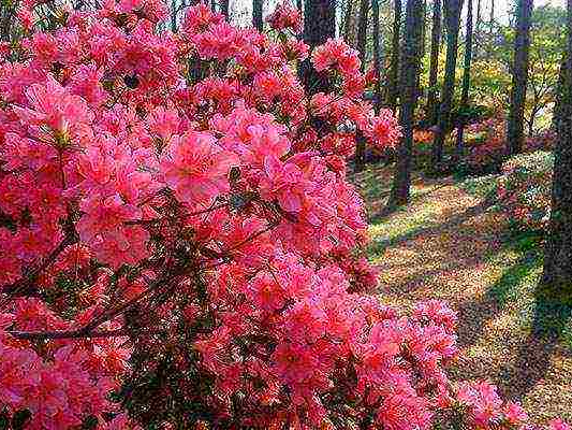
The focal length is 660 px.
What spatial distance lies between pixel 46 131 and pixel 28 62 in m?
1.95

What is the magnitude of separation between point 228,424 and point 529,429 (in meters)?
2.01

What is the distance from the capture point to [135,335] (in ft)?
6.64

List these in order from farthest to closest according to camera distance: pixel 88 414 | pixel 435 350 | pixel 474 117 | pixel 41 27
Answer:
pixel 474 117, pixel 41 27, pixel 435 350, pixel 88 414

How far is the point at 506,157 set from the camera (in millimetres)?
16782

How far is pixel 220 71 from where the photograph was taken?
166 inches

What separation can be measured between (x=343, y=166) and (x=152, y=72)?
1.55 metres

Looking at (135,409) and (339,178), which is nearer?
(135,409)

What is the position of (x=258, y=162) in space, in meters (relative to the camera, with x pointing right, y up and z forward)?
(-0.06, 0.12, 1.50)

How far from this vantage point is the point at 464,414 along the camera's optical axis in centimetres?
339

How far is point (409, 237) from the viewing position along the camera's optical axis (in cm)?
1167

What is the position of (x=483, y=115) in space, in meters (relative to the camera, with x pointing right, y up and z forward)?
(7.85, 3.94, 26.34)

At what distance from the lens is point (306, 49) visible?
4388 millimetres

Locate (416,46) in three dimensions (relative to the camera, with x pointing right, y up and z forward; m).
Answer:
(2.78, 3.57, 14.09)

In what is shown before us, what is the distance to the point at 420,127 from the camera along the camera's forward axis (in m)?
27.1

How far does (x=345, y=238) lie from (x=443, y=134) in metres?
17.0

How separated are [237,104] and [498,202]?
12.0m

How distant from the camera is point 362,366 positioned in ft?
6.66

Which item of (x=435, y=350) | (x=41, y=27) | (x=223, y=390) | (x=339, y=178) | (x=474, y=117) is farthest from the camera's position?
(x=474, y=117)

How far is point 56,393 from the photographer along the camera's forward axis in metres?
1.52

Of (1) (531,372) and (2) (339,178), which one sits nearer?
(2) (339,178)

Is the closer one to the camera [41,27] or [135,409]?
[135,409]

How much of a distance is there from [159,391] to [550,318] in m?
6.00
